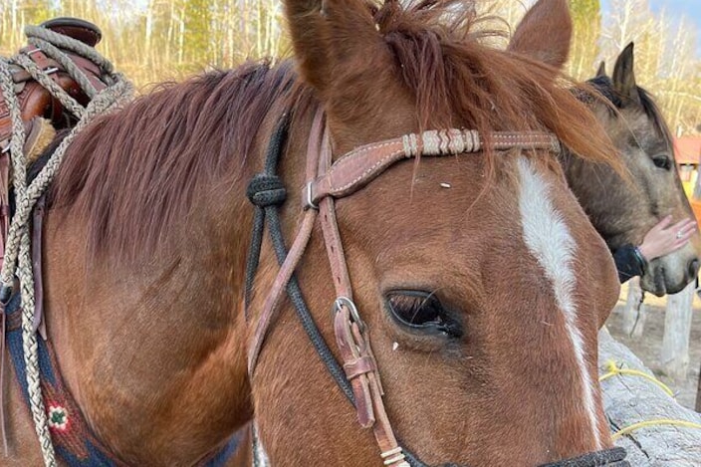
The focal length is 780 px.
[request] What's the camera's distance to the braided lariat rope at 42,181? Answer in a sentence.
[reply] The braided lariat rope at 42,181 has a depth from the camera of 1530 mm.
